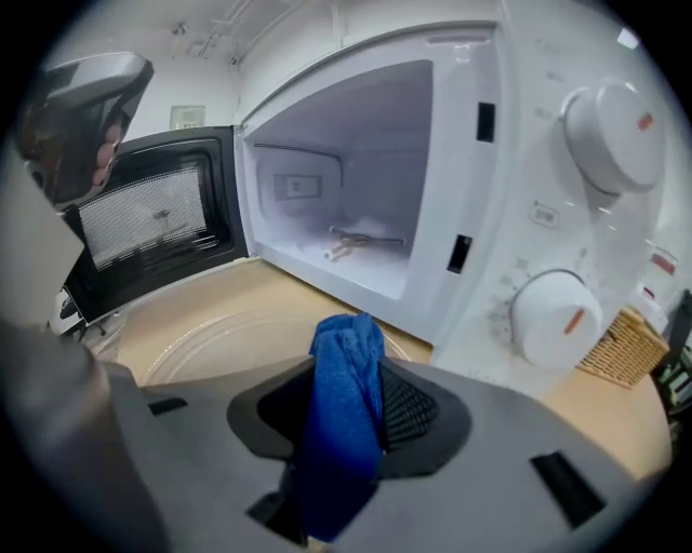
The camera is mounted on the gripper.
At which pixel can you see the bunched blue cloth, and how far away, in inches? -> 344,416, 3 in
